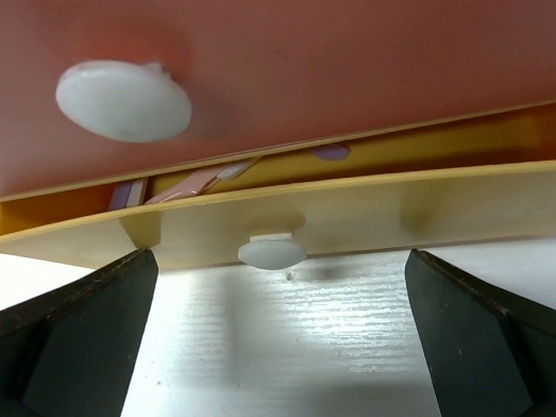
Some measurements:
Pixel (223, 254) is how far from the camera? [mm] About 153 mm
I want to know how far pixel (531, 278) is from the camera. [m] About 0.143 m
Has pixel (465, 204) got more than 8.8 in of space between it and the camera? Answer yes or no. No
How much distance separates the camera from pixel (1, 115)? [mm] About 84 mm
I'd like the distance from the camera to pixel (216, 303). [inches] About 7.0 in
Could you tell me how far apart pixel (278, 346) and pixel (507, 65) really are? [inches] About 5.0 in
